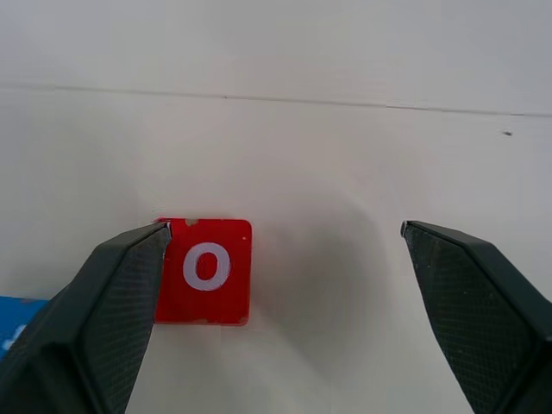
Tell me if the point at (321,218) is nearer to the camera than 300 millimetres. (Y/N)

Y

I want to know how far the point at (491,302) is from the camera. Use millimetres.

64 millimetres

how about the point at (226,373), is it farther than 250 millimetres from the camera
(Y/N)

N

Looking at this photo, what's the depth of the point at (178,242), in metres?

0.114 metres

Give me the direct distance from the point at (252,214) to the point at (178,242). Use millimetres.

30 millimetres

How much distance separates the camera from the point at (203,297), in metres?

0.107 metres

